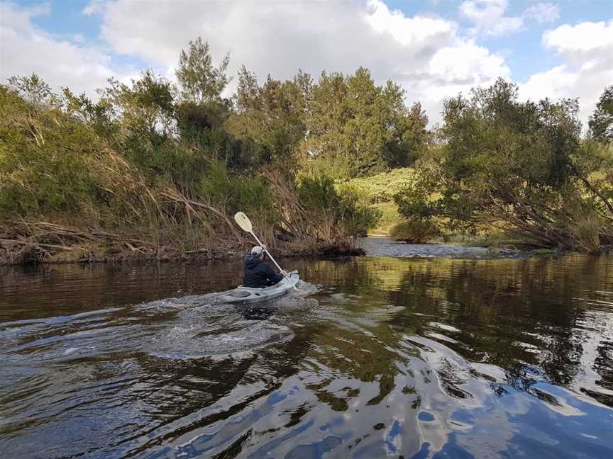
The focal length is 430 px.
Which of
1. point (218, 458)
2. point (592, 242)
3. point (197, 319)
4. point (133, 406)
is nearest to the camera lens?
point (218, 458)

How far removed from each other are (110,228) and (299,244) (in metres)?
9.01

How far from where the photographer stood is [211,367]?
5027mm

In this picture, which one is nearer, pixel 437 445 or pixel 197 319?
pixel 437 445

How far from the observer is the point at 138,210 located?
70.5 feet

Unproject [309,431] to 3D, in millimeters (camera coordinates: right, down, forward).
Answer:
(26, 1666, 3590)

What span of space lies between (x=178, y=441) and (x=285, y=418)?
914 mm

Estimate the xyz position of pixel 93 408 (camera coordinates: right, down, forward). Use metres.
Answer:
(-1.95, 1.64, 3.97)

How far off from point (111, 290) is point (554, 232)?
2091 cm

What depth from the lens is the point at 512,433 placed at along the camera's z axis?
362cm

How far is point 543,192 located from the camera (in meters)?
22.0

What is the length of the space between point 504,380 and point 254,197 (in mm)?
16322

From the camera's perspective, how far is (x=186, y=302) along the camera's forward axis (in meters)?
9.09

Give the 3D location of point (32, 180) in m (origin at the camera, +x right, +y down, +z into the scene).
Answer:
(-12.67, -2.28, 20.09)

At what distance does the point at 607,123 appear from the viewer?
67.6 feet

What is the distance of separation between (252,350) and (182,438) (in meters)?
2.35

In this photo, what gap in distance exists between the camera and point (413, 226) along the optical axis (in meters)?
28.9

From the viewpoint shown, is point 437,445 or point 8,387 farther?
point 8,387

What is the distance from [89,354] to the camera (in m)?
5.59

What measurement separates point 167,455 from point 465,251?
2199cm

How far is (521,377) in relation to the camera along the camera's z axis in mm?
4797

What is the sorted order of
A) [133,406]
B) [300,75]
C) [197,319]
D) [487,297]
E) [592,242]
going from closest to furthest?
[133,406], [197,319], [487,297], [592,242], [300,75]

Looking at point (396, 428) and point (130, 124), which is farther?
point (130, 124)
